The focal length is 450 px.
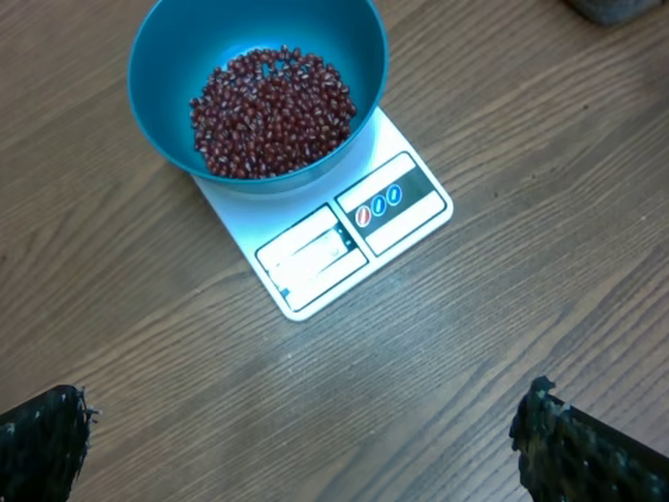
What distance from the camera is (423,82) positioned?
0.392 metres

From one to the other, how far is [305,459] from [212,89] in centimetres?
28.7

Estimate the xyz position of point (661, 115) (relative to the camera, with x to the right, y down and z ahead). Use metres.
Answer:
(0.261, -0.109, 0.376)

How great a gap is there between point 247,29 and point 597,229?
1.019 ft

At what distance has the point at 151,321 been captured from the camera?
351 millimetres

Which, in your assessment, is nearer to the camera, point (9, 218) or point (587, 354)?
point (587, 354)

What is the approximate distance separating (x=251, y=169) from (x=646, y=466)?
11.66 inches

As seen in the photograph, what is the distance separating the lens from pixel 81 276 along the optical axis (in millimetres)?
362

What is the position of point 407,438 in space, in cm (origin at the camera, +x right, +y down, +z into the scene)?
(5.2, 13.4, 32.6)

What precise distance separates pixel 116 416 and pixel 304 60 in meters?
0.311

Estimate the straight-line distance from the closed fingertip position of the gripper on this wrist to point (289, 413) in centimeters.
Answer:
25.4

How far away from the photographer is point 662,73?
1.264 feet

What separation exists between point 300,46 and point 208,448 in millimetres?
316

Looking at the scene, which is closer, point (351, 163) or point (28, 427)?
point (28, 427)

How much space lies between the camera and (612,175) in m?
0.366

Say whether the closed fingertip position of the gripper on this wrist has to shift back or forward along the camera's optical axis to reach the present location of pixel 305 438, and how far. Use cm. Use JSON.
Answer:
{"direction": "forward", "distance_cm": 23.3}

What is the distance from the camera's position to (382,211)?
347 millimetres

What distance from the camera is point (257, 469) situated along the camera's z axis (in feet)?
1.062

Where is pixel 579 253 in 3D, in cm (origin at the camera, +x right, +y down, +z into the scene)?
(18.4, 0.2, 35.2)

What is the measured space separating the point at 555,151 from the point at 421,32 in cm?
15.4

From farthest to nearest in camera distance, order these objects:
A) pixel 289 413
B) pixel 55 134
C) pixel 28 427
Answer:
pixel 55 134 → pixel 289 413 → pixel 28 427

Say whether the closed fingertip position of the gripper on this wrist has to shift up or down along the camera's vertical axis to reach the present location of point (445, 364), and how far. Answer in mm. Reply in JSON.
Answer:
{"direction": "down", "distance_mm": 49}

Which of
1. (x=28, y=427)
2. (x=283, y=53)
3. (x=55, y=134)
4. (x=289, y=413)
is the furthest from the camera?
(x=55, y=134)

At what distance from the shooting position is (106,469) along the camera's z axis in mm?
326

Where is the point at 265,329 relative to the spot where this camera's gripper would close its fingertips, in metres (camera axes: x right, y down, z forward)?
(-0.047, 0.027, 0.252)

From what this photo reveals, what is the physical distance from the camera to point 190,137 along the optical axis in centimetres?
33.7

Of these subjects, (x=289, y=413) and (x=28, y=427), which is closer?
(x=28, y=427)
